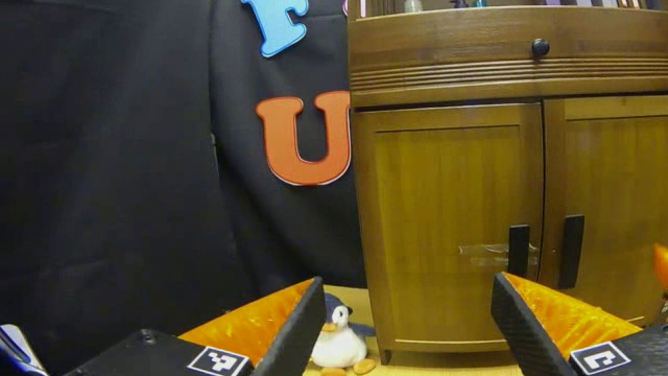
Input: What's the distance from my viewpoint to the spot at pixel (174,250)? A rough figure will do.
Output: 86 centimeters
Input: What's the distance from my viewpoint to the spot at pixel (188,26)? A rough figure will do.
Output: 85 centimeters
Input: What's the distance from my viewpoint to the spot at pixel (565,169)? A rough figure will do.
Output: 37 centimeters
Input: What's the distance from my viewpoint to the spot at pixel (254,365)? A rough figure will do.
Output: 10 centimeters
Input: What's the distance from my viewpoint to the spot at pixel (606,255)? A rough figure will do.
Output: 37 centimeters
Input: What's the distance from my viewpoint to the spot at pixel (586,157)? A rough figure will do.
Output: 35 centimeters
